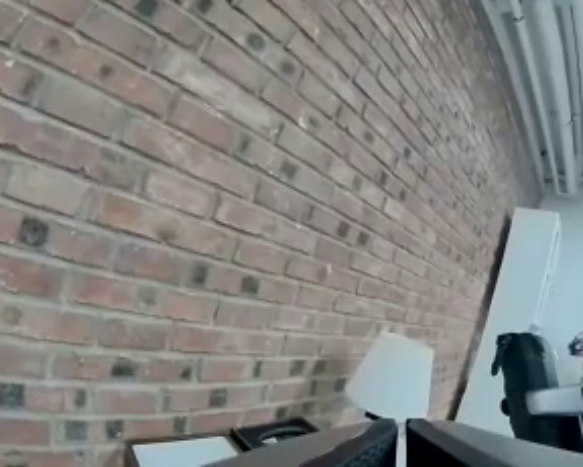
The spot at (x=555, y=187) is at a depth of 2016 millimeters.
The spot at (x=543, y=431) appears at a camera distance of 208 millimeters.
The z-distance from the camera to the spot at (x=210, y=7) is 490 millimeters.
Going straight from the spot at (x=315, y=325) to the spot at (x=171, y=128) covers 521 millimeters.
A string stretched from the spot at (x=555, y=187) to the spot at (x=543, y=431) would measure 2792 millimeters.
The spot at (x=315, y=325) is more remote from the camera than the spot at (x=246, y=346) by 109 millimeters.
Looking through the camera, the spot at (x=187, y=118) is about 509 millimeters away.
